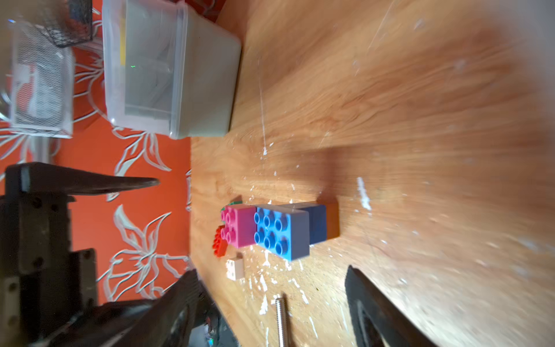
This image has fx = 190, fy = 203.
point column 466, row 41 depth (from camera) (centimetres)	12.1
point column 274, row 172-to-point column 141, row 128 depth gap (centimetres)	5.7
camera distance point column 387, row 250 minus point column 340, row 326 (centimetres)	-3.5
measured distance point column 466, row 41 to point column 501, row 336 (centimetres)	16.1
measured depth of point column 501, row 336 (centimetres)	10.7
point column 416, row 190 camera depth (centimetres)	14.1
